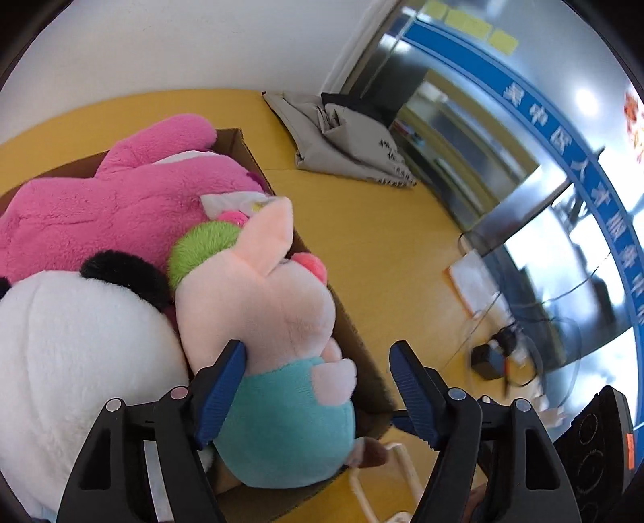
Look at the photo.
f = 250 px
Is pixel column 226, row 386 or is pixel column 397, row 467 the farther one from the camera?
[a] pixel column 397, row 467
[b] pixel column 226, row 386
[a]
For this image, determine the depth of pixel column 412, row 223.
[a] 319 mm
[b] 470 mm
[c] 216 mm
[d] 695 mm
[b]
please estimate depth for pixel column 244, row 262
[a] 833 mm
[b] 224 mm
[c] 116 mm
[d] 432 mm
[c]
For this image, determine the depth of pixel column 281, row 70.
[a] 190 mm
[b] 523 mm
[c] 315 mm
[b]
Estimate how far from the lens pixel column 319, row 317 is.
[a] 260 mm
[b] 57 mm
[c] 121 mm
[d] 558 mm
[c]
